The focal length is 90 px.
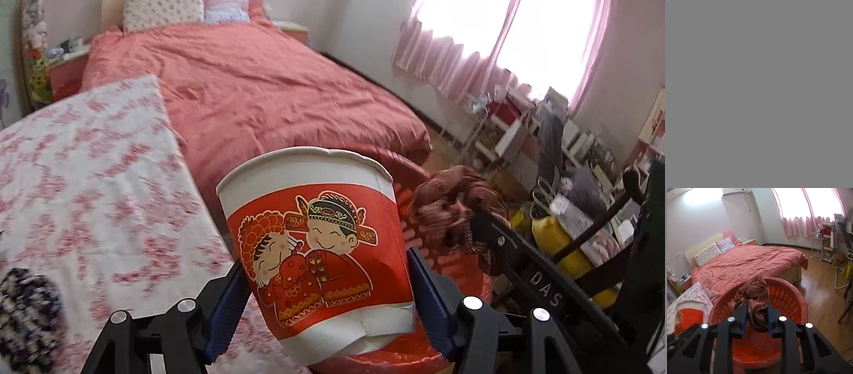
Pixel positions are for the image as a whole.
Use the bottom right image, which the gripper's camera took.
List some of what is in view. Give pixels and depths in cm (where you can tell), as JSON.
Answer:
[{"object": "crumpled brown-red woven cloth", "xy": [757, 301], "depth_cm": 11.0}, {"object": "salmon cover", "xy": [746, 262], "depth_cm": 112.2}, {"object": "open orange basket", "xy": [789, 299], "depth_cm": 25.8}, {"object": "cup", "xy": [689, 315]}]

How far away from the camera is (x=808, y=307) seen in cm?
88.2

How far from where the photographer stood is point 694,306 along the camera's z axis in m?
0.269

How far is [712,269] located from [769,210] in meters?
2.394

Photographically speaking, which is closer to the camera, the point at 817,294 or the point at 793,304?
the point at 793,304

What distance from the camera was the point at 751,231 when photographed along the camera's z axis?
2.653 m

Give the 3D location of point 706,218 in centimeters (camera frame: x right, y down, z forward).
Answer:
(-146.0, -174.2, 162.4)

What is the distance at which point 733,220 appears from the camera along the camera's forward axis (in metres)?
2.143

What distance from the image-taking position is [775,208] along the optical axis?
1892 millimetres

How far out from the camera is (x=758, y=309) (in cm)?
10.0

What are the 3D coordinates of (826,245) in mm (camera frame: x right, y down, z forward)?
(1336, -702, 1286)

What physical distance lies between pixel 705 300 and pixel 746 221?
2.893 meters

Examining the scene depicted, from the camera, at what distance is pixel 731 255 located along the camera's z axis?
1.605m

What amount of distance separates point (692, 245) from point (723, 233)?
3.071ft

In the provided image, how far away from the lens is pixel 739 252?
165.9cm

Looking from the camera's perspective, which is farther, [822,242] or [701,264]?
[701,264]

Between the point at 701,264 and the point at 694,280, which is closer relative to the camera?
the point at 694,280

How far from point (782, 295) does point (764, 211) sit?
3020 millimetres
